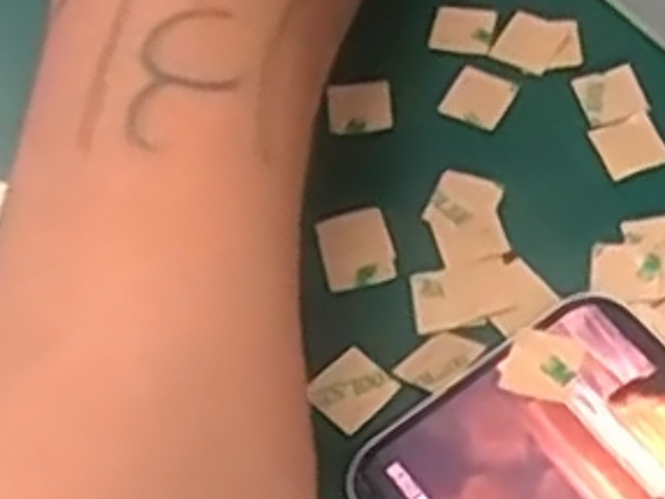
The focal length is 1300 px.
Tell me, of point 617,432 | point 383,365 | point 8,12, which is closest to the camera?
point 617,432

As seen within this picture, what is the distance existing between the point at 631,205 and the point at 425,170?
0.049 metres

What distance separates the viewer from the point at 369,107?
1.049ft

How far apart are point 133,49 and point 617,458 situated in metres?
0.119

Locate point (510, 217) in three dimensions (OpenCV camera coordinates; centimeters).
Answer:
(4.1, -0.7, 29.6)

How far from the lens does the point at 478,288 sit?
0.287 m

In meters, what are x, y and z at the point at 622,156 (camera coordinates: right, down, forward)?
(0.068, -0.022, 0.300)

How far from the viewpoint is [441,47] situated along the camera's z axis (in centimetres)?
32.7

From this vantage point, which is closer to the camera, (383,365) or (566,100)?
(383,365)

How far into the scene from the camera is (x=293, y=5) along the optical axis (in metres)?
0.255

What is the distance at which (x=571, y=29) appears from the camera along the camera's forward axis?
0.322m

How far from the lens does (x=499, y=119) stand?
313 millimetres

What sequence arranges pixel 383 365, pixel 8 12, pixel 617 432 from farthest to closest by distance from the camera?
pixel 8 12, pixel 383 365, pixel 617 432

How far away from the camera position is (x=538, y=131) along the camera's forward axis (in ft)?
1.014

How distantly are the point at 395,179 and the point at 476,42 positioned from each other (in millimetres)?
46

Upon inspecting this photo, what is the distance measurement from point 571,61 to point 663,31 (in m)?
1.158

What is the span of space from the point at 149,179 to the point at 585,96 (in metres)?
0.132

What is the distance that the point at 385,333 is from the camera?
0.937 feet

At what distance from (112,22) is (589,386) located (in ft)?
0.382

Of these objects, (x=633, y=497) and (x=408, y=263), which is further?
(x=408, y=263)

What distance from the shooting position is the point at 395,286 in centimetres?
29.1

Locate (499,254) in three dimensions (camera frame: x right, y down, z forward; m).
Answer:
(0.037, 0.001, 0.290)

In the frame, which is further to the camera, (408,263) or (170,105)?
(408,263)
